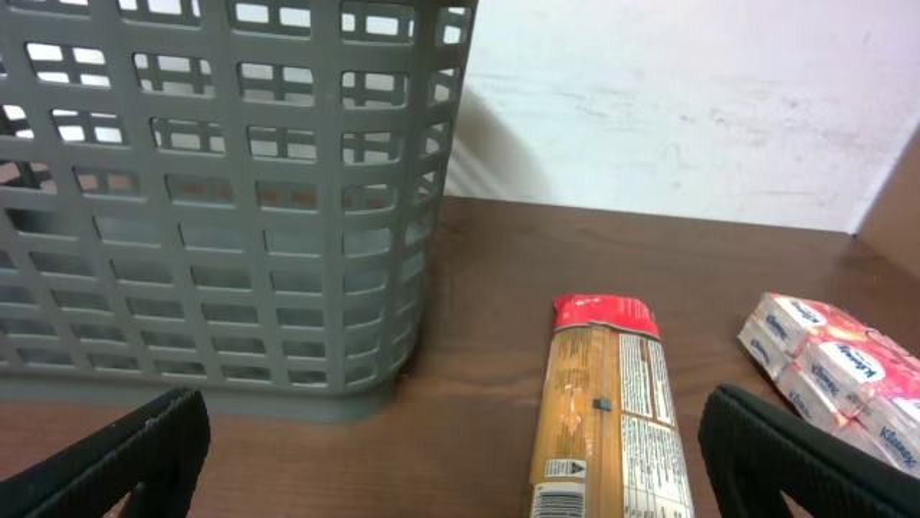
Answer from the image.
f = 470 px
Q1. What is the current distance between the fingertips and the pink-and-white multipack at (833, 366)? Round it. Tell me briefly.
A1. Around 33 cm to the pink-and-white multipack at (833, 366).

Q2. How far would my fingertips travel in a straight line to get to the long orange pasta packet at (611, 410)? Round it. Tell me briefly.
A2. 21 cm away.

